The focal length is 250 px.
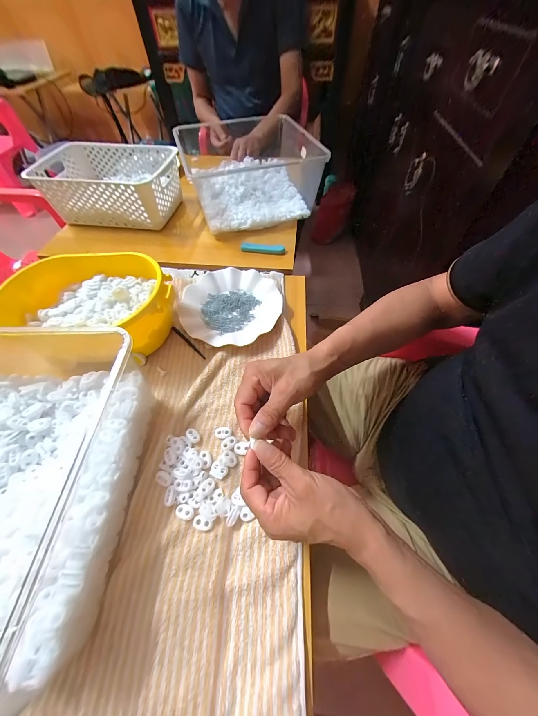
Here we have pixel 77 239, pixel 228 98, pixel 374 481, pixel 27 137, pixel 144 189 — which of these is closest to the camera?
pixel 374 481

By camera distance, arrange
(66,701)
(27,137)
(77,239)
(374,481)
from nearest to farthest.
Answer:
(66,701) < (374,481) < (77,239) < (27,137)

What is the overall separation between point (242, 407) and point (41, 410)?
265mm

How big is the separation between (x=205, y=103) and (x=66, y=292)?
1062 mm

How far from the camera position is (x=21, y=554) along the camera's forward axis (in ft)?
0.74

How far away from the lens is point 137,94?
145.6 cm

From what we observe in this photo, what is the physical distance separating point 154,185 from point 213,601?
0.72 metres

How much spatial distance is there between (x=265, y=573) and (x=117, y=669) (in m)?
0.15

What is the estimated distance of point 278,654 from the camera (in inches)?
9.33

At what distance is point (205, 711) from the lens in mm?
218

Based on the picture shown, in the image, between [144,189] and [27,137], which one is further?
[27,137]

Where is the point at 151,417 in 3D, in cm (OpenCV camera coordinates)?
(-16.2, 8.2, 34.4)

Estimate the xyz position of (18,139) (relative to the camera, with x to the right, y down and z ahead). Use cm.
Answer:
(-145.5, -127.0, 145.3)

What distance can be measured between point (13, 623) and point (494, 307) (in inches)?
21.67

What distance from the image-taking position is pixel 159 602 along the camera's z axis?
0.842 ft

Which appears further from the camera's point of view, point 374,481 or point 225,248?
point 225,248

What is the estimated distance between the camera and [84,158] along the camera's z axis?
66.1cm

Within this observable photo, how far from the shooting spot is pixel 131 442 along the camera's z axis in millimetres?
288

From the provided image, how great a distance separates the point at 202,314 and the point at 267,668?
44.8cm

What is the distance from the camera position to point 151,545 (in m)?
0.28

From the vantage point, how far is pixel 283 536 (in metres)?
0.22

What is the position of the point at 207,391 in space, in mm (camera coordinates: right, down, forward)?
(-93, 51, 382)

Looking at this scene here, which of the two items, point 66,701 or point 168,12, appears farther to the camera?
point 168,12
